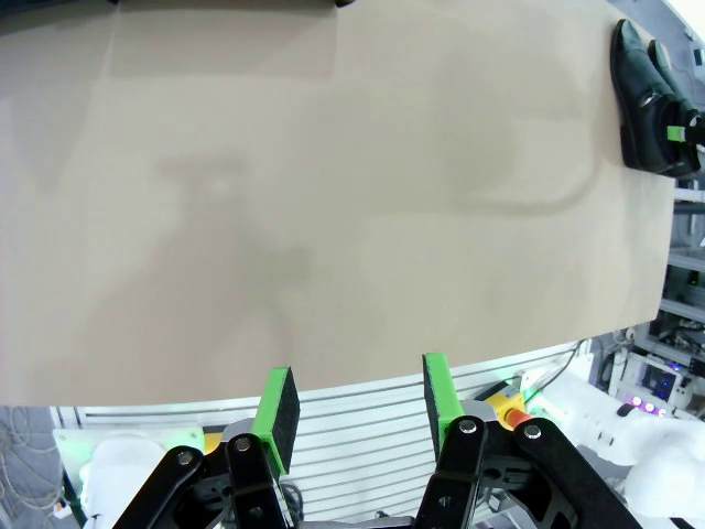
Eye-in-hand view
**Question:** Tell me the distance from the viewpoint to the spot at pixel [268, 226].
**Answer:** 374 mm

**Question:** Tell me the distance from the viewpoint to the spot at pixel [300, 475].
**Answer:** 601 mm

**Question:** Tell me the distance from the viewpoint to the spot at pixel [640, 513].
**Answer:** 424 mm

**Question:** Tell me the distance from the viewpoint to the spot at pixel [539, 28].
**Answer:** 440 mm

**Question:** Tell me the distance from the viewpoint to the spot at pixel [653, 471].
**Answer:** 450 mm

**Question:** Tell me the distance from the viewpoint to the spot at pixel [326, 192].
**Answer:** 387 mm

**Question:** Estimate how far the spot at pixel [326, 192] lies from the spot at pixel [653, 471] in the physical scene.
**Answer:** 645 mm

